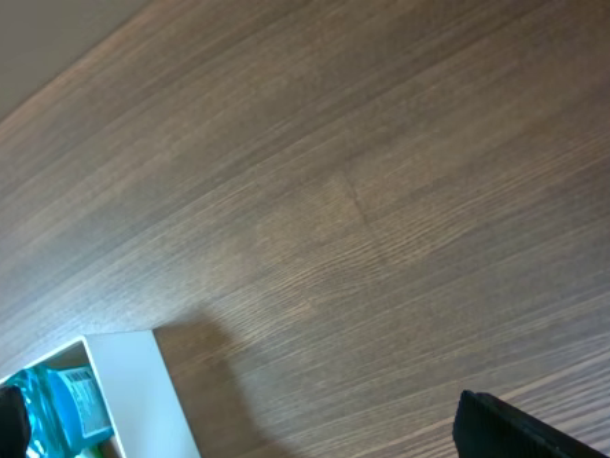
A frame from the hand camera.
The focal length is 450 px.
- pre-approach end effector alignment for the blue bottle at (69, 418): 14 cm to the left, then 19 cm down
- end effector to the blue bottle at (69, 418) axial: 18 cm
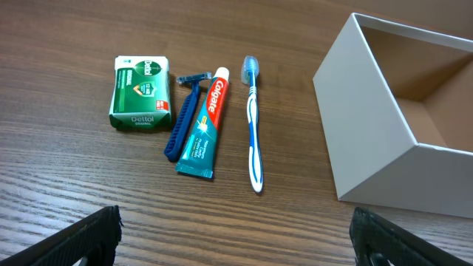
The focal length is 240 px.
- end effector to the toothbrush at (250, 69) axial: 24 cm
